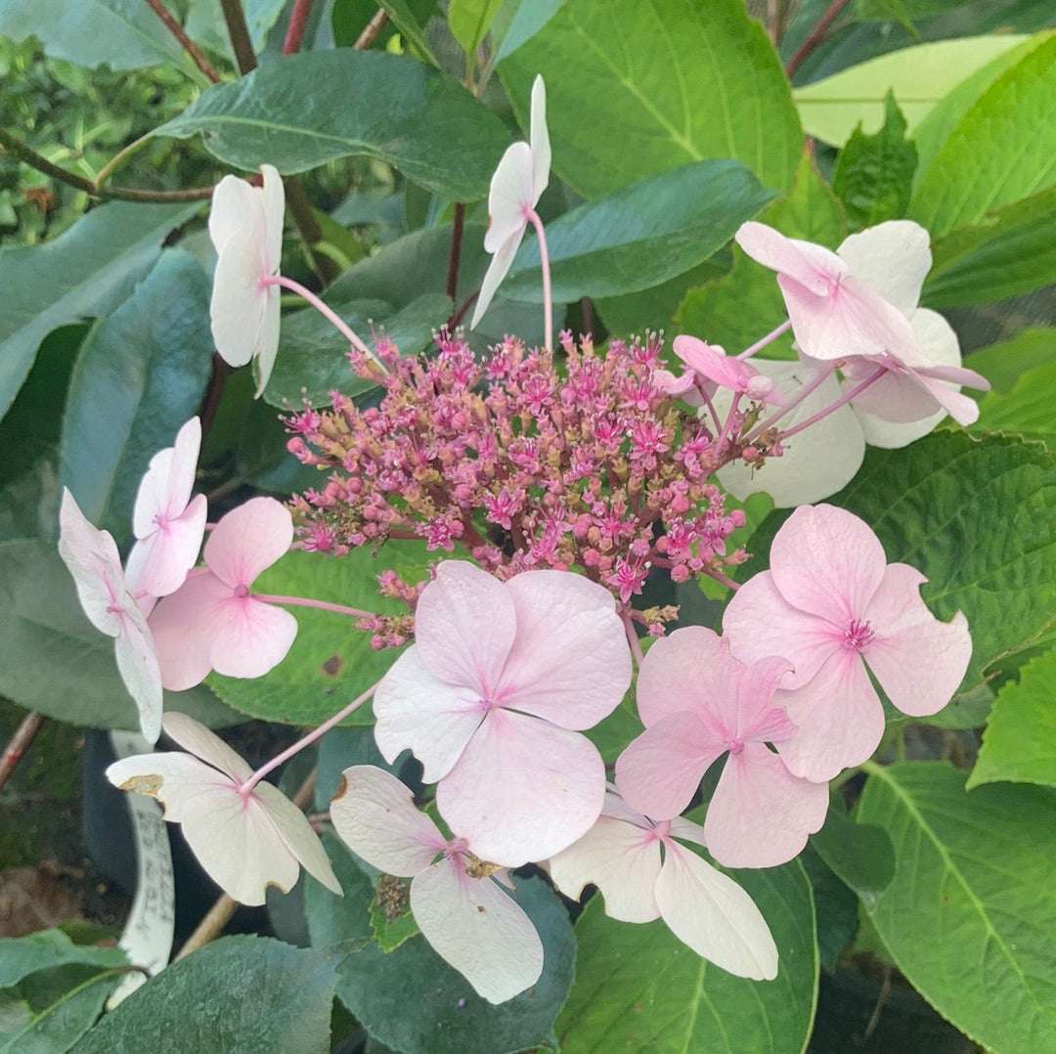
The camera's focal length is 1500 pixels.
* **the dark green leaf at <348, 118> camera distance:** 330 millimetres
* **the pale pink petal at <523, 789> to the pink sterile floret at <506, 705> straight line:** 12 millimetres
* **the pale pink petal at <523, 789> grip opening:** 24 millimetres
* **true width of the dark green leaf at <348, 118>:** 23 millimetres
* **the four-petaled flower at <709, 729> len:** 38 millimetres
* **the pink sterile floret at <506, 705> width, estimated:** 41 millimetres
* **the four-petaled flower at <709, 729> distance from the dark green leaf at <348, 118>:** 175 millimetres
